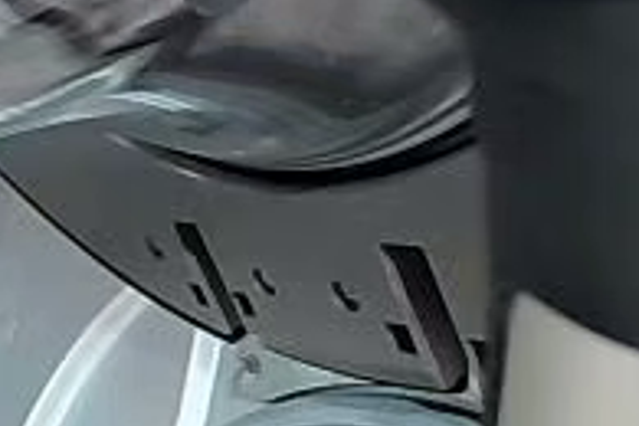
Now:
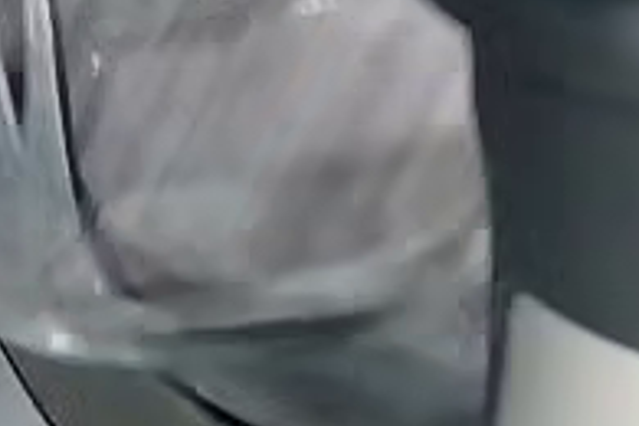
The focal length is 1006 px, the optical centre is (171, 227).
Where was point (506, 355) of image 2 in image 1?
on the gripper
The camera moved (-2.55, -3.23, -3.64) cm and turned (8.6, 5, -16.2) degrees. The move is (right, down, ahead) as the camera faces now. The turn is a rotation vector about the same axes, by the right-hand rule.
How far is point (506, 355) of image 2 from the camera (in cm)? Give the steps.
In image 1: it moves with the camera, so can't triangulate
Depth ≈ 6.9 cm
